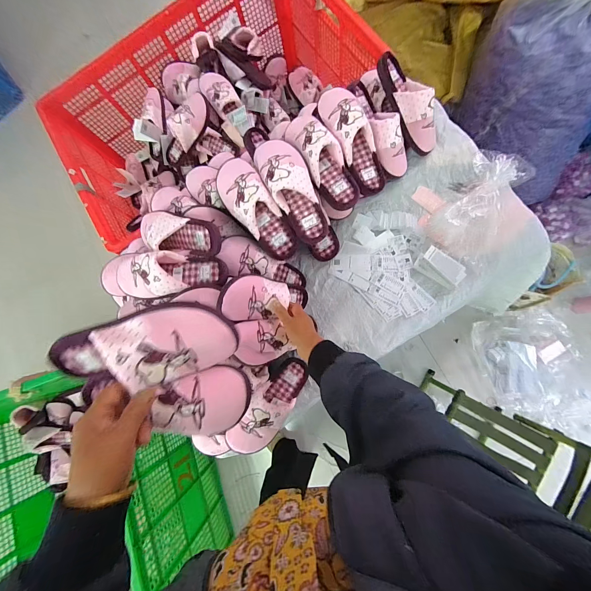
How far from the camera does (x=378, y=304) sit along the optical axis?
0.70m

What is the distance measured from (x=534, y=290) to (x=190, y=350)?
1133mm

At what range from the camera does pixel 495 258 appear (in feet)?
2.24

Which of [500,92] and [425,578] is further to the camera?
[500,92]

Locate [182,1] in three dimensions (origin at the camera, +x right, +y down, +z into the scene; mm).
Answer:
(-375, -977, 919)

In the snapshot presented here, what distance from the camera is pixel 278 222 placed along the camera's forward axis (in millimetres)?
618

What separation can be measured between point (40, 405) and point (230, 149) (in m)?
1.19

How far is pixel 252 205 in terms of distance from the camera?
56.6 cm

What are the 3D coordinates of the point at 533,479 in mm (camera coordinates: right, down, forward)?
(706, 546, 820)

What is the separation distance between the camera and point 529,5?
0.75 metres

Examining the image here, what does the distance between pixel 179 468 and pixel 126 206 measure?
39.29 inches

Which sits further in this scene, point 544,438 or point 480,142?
point 480,142

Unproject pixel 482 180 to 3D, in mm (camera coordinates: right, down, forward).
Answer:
(456, -280, 675)

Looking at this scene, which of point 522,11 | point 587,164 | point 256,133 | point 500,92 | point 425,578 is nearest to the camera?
point 425,578

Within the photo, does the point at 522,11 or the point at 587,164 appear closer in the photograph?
the point at 522,11

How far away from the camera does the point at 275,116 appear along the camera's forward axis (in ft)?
3.38

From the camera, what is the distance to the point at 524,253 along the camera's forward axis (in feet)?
2.29

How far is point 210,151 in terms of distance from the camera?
984 mm

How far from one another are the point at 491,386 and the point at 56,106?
1.90 metres

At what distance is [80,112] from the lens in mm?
1016

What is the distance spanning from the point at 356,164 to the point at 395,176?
0.14m

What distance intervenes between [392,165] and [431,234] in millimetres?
196

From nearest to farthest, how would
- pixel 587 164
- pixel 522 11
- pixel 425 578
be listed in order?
pixel 425 578 → pixel 522 11 → pixel 587 164
